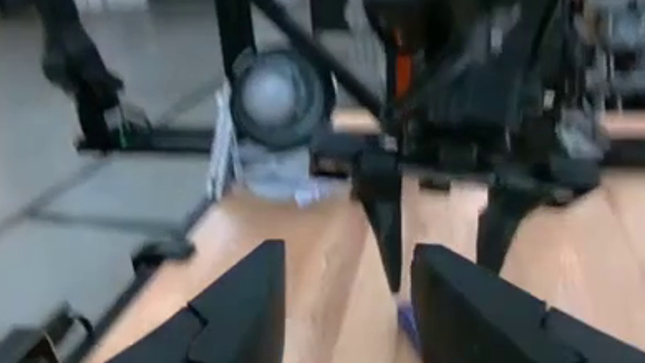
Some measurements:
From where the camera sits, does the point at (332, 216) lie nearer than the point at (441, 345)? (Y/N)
N
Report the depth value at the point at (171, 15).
approx. 5227 mm
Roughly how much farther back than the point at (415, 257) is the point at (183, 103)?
approx. 3358 mm
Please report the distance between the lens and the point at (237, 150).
approx. 637 mm
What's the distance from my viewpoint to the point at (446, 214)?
approx. 567 mm
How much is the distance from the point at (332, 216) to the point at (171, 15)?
approx. 5180 mm
